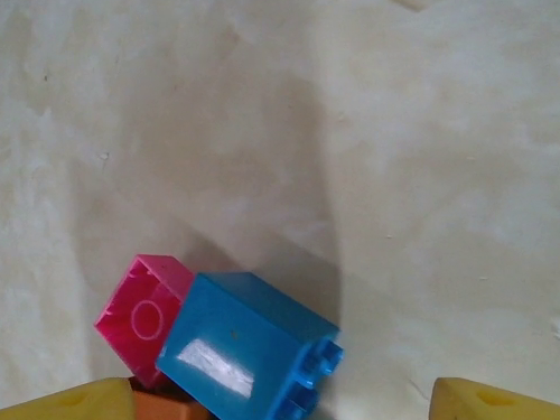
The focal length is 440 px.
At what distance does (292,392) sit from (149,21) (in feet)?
0.518

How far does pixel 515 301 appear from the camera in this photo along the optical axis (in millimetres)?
119

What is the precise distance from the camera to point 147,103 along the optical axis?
18.4 cm

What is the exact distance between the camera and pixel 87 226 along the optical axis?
0.621 feet

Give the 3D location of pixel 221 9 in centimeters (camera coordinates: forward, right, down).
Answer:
(17.4, -2.3, -7.7)

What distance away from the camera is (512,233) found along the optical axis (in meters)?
0.122

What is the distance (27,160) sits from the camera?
0.211 m

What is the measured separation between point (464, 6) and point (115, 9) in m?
0.145

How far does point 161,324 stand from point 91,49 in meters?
0.133

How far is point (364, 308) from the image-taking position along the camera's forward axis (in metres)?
0.136

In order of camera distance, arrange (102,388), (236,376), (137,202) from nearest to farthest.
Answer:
(102,388) → (236,376) → (137,202)

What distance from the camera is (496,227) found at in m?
0.124

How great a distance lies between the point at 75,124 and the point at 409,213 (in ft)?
0.499

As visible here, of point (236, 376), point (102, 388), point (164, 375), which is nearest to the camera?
point (102, 388)

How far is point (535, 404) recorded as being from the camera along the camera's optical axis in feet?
0.244

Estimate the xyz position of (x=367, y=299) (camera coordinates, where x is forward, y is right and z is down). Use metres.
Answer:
(0.136, 0.027, 0.028)

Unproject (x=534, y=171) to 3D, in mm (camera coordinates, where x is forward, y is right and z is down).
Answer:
(122, 70, -10)

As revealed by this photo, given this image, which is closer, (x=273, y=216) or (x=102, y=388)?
(x=102, y=388)

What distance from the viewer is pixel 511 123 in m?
0.126

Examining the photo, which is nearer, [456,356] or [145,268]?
[456,356]

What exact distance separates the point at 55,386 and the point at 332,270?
13.5 centimetres

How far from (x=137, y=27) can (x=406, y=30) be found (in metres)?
0.114

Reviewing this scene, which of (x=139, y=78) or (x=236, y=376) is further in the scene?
(x=139, y=78)
